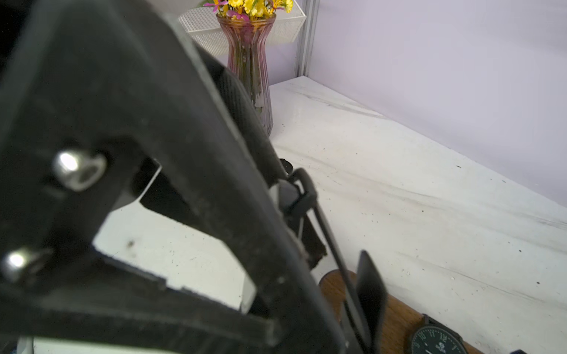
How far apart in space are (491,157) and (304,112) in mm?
380

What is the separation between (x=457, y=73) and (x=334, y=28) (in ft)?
1.068

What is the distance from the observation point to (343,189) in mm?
437

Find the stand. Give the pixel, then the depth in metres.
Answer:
[402,321], 0.211 metres

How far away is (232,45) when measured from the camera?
0.400m

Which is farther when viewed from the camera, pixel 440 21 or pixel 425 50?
pixel 425 50

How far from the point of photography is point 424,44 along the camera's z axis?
0.546 meters

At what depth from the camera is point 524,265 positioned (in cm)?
36.6

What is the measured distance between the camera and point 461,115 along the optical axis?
539 millimetres

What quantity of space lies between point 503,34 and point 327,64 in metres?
0.391

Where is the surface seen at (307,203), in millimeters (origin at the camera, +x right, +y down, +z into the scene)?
(8, 9, 94)

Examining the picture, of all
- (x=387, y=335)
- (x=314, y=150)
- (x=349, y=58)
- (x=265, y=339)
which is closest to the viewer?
(x=265, y=339)

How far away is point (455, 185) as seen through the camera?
47.0 cm

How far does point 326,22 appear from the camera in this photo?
0.706m

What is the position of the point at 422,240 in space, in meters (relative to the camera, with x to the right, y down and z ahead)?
(0.194, 0.083, 0.378)

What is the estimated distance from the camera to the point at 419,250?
0.365 m

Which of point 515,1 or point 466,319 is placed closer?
point 466,319

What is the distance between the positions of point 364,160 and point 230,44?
31.6 cm
